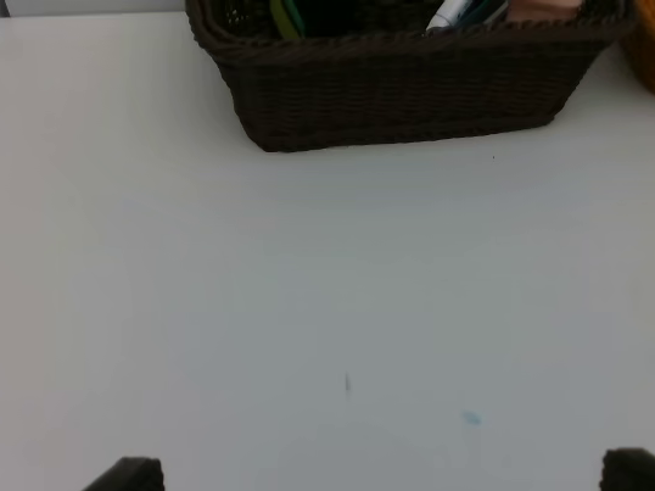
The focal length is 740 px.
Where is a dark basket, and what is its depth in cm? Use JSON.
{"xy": [404, 85], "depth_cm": 50.2}
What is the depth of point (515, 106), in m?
0.546
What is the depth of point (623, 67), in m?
0.648
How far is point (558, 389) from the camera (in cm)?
43.4
